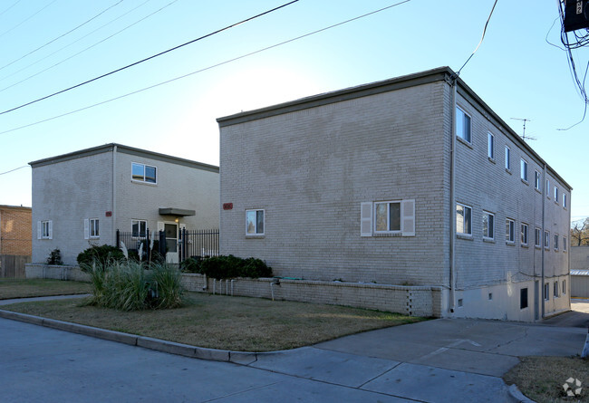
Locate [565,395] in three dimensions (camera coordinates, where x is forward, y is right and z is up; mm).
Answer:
(5527, 3060, -2186)

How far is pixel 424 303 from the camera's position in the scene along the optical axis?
1246 centimetres

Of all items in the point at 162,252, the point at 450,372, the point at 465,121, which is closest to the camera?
the point at 450,372

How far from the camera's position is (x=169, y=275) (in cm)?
1273

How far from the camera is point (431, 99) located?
1326cm

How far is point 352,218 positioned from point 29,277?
66.7 ft

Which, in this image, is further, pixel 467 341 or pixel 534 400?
pixel 467 341

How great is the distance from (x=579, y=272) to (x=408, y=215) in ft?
133

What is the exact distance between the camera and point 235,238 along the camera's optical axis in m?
17.8

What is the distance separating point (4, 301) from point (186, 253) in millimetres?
7632

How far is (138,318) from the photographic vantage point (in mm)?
11078

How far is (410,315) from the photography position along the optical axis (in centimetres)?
1223

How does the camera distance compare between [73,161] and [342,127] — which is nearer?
[342,127]

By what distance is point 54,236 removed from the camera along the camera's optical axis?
2705 cm

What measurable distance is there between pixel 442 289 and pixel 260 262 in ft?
20.3

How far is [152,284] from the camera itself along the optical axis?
41.0ft

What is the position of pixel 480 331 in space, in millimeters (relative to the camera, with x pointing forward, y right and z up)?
(10367, 3937, -2740)

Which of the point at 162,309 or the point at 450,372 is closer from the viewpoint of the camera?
the point at 450,372

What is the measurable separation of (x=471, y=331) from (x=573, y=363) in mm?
3456

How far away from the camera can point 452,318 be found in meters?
12.6

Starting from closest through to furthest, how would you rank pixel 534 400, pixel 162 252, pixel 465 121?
1. pixel 534 400
2. pixel 465 121
3. pixel 162 252

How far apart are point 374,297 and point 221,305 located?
4.09 metres

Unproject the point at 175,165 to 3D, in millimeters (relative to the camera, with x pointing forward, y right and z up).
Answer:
(27359, -6649, 2023)
